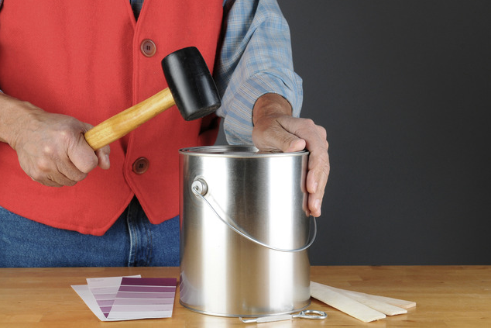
From the viewpoint of this photo, the blue jeans is 5 ft away.
In this image, the depth of the metal paint can is roughly 4 ft.
Between the point at (x=238, y=42) and the wooden mallet handle near (x=177, y=93), the one closer to the camera is the wooden mallet handle near (x=177, y=93).
Taking depth into account, the point at (x=116, y=7) and the wooden mallet handle near (x=177, y=93) are 1 ft apart.
Of the point at (x=283, y=254) and the point at (x=116, y=7), the camera is farther from the point at (x=116, y=7).
